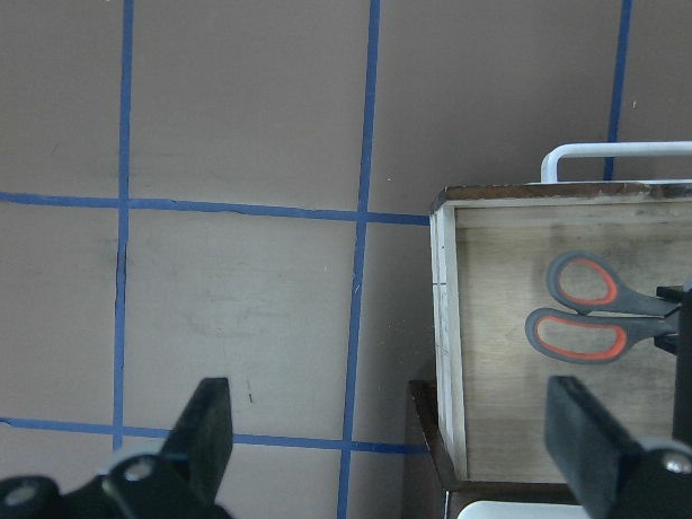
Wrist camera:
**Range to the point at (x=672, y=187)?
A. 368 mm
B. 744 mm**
A

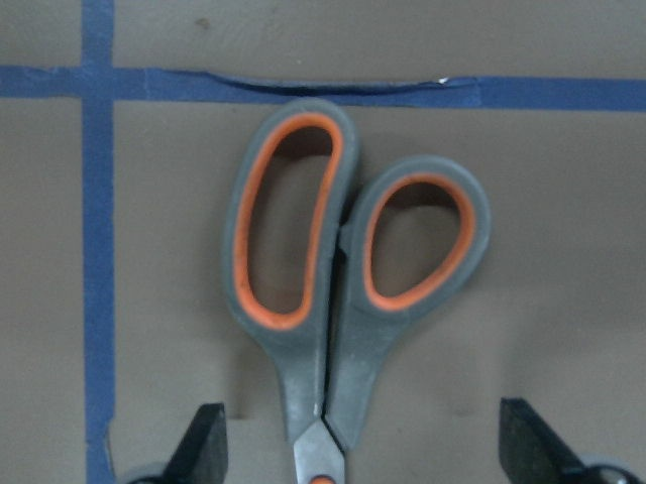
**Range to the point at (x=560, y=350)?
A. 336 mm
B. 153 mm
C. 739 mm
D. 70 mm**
B

